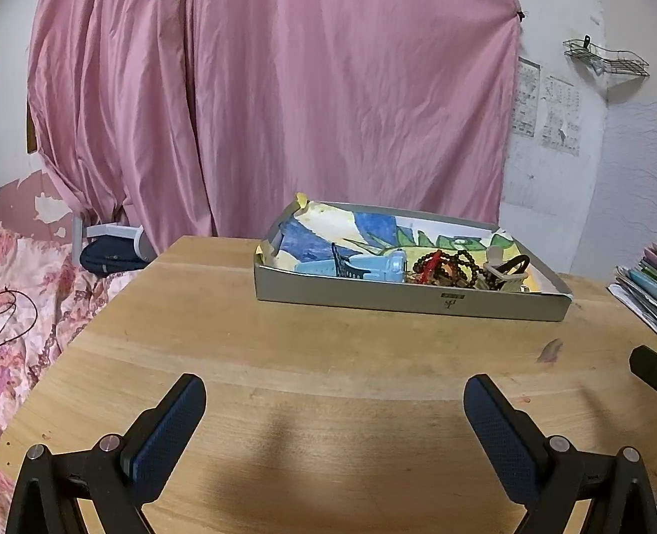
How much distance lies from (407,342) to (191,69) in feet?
2.91

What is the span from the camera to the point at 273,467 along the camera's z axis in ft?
0.46

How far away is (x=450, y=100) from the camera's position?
0.75m

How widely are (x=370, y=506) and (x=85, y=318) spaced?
77.7 cm

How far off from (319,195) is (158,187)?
1.553ft

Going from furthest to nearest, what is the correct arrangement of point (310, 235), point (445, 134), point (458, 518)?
point (445, 134) > point (310, 235) > point (458, 518)

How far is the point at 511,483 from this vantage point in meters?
0.06

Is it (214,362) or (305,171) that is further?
(305,171)

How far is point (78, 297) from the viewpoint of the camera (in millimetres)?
643

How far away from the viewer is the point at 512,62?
64.6 centimetres

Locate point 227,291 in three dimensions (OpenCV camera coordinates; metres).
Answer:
(-0.102, 0.023, 0.298)

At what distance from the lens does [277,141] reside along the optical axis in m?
0.87

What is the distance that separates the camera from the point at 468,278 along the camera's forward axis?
1.001 feet

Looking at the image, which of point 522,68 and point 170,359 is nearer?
point 170,359

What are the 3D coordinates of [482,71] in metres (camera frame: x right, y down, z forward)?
(0.444, -0.584, 0.684)

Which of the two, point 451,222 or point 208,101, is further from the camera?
point 208,101

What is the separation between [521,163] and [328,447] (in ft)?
3.54

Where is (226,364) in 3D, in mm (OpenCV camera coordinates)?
(-75, 70, 208)

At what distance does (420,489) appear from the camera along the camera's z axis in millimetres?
129

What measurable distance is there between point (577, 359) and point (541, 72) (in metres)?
1.03

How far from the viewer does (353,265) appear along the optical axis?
0.30 meters

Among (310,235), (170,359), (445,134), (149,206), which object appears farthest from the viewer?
(445,134)

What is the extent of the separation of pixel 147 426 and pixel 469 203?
0.98m
